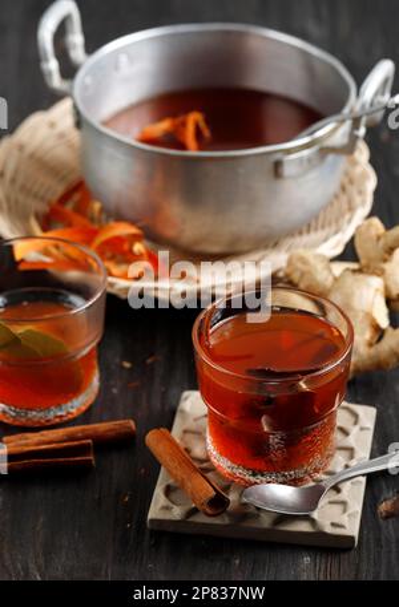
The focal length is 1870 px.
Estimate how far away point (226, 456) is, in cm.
93.7
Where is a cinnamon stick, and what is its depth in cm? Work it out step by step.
Location: (186, 473)
Edge pixels: (149, 432), (221, 513)
Size in the image = √((221 - 149)² + (513 - 432)²) = 108 px
Actual size ≈ 5.4 cm
Depth = focal length × actual size / size in the image = 1870 × 5.4 / 108 = 93.5 cm
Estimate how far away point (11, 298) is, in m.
1.05
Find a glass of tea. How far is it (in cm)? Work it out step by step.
Location: (273, 384)
Edge pixels: (266, 481), (278, 287)
Size in the image = √((278 - 266)² + (481 - 287)²) = 194 px
Actual size ≈ 9.6 cm
Depth = focal length × actual size / size in the image = 1870 × 9.6 / 194 = 92.5 cm
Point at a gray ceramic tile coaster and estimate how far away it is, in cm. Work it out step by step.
Location: (254, 520)
Edge pixels: (156, 490), (363, 488)
Size in the image = √((363 - 156)² + (490 - 488)²) = 207 px
Actual size ≈ 10.2 cm
Depth = focal length × actual size / size in the image = 1870 × 10.2 / 207 = 92.1 cm
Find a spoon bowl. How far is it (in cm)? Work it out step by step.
Location: (285, 497)
Edge pixels: (242, 497), (321, 498)
Size in the image = √((321 - 242)² + (498 - 497)²) = 79 px
Actual size ≈ 3.8 cm
Depth = focal length × actual size / size in the image = 1870 × 3.8 / 79 = 89.9 cm
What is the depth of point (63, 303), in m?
1.05
